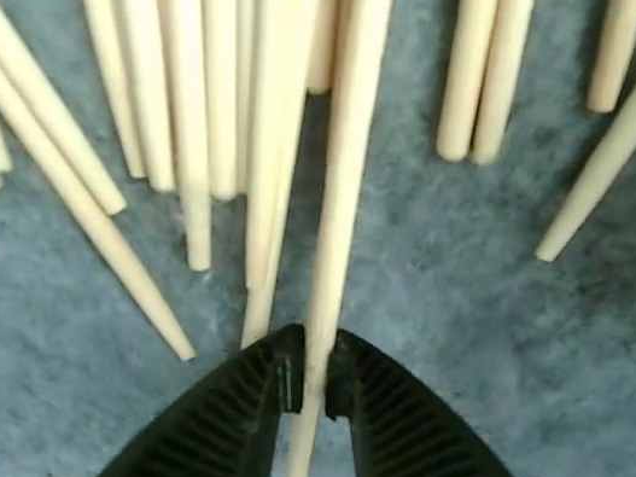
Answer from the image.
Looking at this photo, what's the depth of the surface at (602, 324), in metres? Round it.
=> 0.12 m
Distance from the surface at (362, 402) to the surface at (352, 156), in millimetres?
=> 46 mm
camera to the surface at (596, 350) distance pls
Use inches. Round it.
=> 5 in
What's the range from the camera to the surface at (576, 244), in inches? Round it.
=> 4 in
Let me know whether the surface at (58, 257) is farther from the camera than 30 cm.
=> No
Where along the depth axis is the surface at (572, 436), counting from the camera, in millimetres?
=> 138 mm
